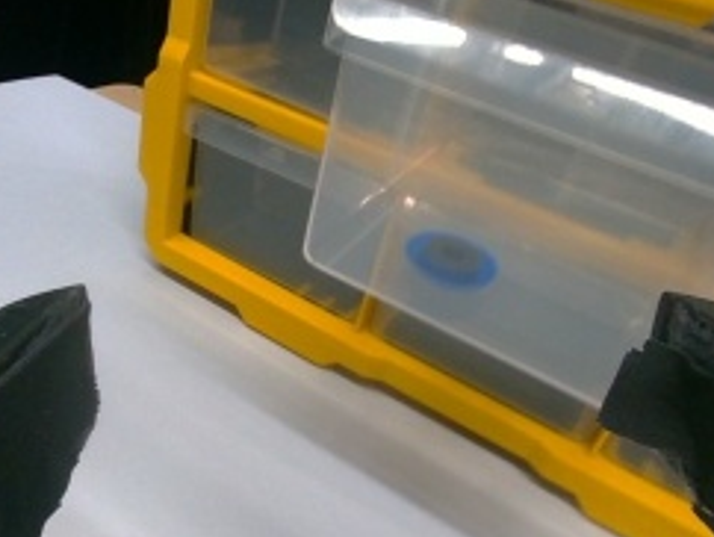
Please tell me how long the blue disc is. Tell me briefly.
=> It's 0.026 meters long.
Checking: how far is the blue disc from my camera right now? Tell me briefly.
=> I'd say 0.178 meters.
